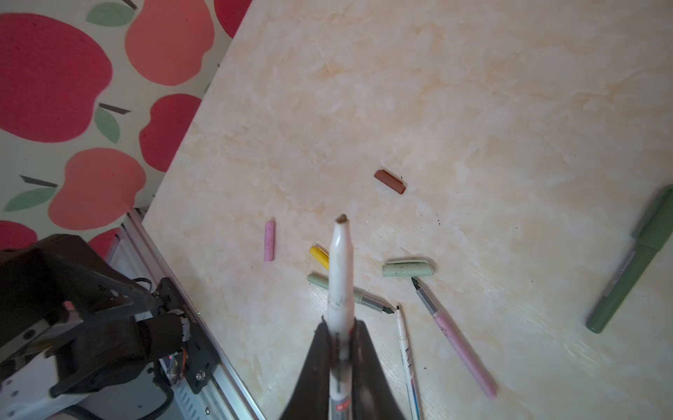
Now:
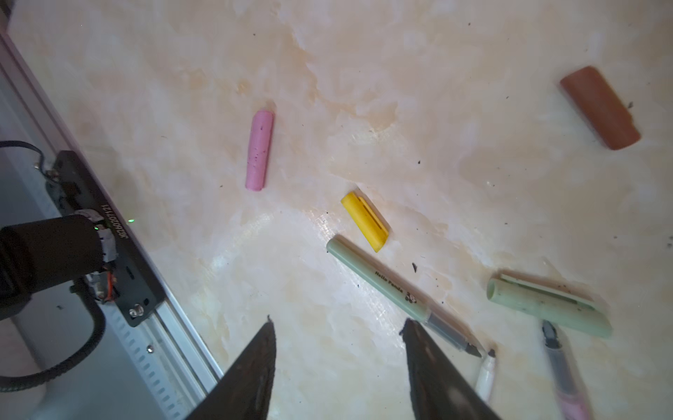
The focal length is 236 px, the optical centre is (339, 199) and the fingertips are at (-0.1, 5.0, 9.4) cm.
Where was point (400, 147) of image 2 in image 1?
[330, 219]
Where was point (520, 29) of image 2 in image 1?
[357, 162]
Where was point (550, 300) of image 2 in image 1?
[405, 264]
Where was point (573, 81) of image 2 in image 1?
[376, 175]
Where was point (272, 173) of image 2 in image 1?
[277, 250]
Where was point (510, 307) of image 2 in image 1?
[393, 276]
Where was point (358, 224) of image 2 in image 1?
[320, 262]
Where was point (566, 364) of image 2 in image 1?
[427, 297]
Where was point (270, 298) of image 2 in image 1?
[284, 329]
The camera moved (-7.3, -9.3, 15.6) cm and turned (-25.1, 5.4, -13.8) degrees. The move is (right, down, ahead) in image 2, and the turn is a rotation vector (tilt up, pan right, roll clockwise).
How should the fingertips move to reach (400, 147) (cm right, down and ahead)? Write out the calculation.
Match in image 1: (330, 219)
Lens distortion: small
Without the rotation = (330, 219) rotated by (25.1, -5.4, 13.8) degrees = (314, 107)
Shift in x = 314 - 400 = -86 px
Pixels from centre = 314 - 339 = -25 px
Depth = (focal length * move right - pixels from centre * move ahead) / shift = (236 * (-7.3) - (-25) * 15.6) / (-86) = (-1722.8 - (-390)) / (-86) = -1332.8 / (-86) = 15.5 cm
Right of the camera ~ 4.0 cm
Down from the camera ~ -3.2 cm
Offset = (right, down, depth) - fingertips = (4.0, -3.2, 15.5) - (-0.1, 5.0, 9.4) = (4.1, -8.2, 6.1) cm
Would closing now pinch that exact spot? no
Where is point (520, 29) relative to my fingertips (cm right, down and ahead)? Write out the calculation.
Match in image 1: (357, 162)
Lens distortion: small
Without the rotation = (357, 162) rotated by (25.1, -5.4, 13.8) degrees = (360, 45)
Shift in x = 360 - 520 = -160 px
Pixels from centre = 360 - 339 = 21 px
Depth = (focal length * move right - pixels from centre * move ahead) / shift = (236 * (-7.3) - 21 * 15.6) / (-160) = (-1722.8 - 327.6) / (-160) = -2050.4 / (-160) = 12.8 cm
Right of the camera ~ 9.8 cm
Down from the camera ~ -8.7 cm
Offset = (right, down, depth) - fingertips = (9.8, -8.7, 12.8) - (-0.1, 5.0, 9.4) = (9.9, -13.7, 3.4) cm
Would closing now pinch that exact spot? no
